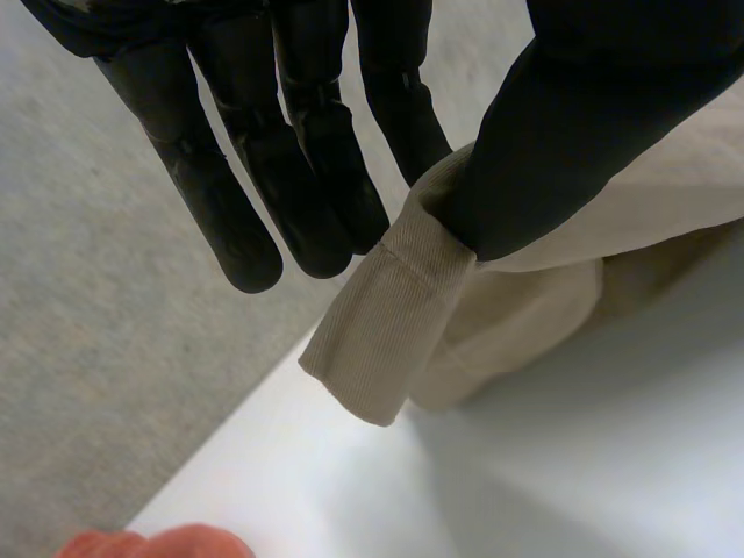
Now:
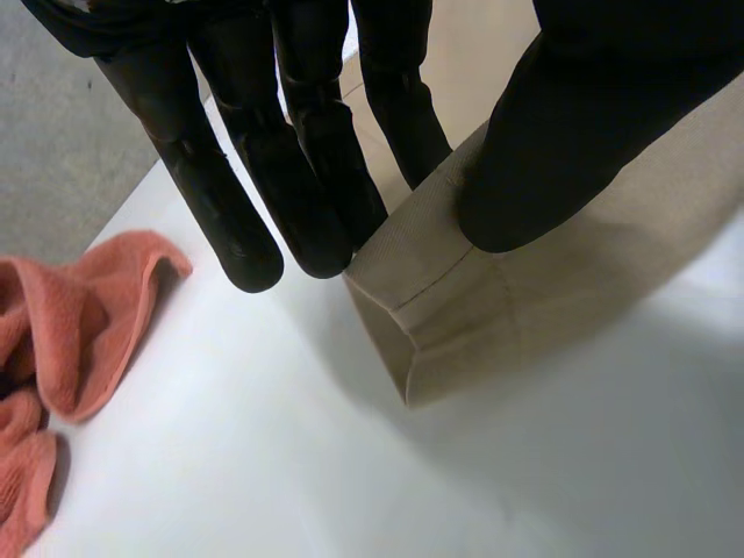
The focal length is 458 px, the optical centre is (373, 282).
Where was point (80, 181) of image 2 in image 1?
[158, 435]
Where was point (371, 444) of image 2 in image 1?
out of view
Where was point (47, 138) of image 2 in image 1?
[139, 396]
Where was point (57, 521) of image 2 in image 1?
out of view
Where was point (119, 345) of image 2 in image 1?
out of view
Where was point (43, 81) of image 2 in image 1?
[150, 348]
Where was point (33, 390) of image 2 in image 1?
out of view
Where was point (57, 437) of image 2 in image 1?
out of view
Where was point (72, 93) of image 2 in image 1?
[171, 356]
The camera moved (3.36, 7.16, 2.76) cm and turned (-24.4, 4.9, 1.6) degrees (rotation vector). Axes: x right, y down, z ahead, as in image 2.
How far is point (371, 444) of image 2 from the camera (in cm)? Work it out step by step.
Match in image 1: out of view, so can't triangulate
Depth ~ 14.9 cm
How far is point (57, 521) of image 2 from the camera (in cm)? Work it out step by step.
Match in image 1: out of view, so can't triangulate
Depth ~ 24.5 cm
